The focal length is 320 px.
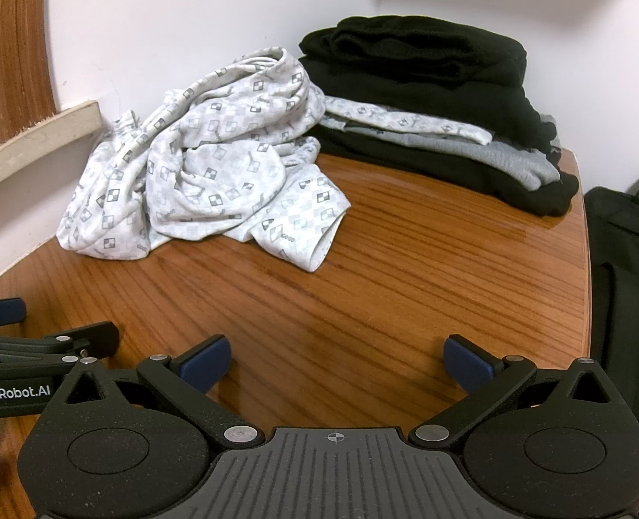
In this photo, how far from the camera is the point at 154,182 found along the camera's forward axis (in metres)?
0.19

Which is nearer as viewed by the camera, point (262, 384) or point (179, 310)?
point (262, 384)

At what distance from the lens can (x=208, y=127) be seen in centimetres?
19.7

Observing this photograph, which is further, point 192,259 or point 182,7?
point 182,7

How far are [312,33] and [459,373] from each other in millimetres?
434

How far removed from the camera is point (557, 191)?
25.2 centimetres

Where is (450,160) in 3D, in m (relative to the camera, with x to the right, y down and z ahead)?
(0.134, -0.103, 0.307)

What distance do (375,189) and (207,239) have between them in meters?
0.15

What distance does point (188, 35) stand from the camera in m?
0.28

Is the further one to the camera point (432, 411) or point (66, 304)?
point (66, 304)

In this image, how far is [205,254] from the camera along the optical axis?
0.21 m

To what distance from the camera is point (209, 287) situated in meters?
0.19

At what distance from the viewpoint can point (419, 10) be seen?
454 mm

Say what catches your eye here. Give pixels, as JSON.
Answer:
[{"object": "black bag", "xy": [636, 284]}]

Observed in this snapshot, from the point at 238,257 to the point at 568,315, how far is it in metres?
0.22

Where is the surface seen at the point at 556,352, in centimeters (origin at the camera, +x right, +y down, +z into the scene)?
(12.9, 5.1, 13.8)

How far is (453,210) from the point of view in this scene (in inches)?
10.12

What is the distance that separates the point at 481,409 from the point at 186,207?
19.7 cm
